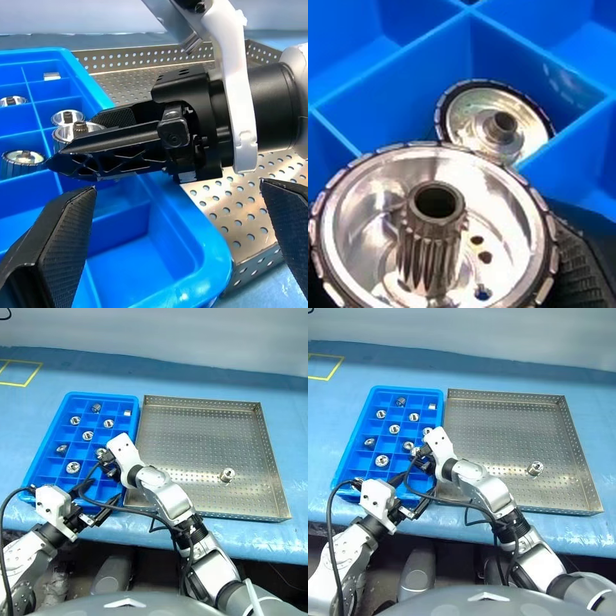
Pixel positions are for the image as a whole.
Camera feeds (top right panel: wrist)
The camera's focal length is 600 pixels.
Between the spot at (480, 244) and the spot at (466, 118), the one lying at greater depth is the spot at (466, 118).
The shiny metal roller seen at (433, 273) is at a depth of 3.1 inches.
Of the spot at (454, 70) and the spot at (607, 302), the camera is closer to the spot at (607, 302).
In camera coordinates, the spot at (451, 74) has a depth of 7.3 inches.
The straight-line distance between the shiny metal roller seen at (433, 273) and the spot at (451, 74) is 4.5 inches.
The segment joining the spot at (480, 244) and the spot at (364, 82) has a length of 3.5 inches.
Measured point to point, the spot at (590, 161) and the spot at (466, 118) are 1.4 inches apart.
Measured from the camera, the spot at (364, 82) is 6.4 inches away.
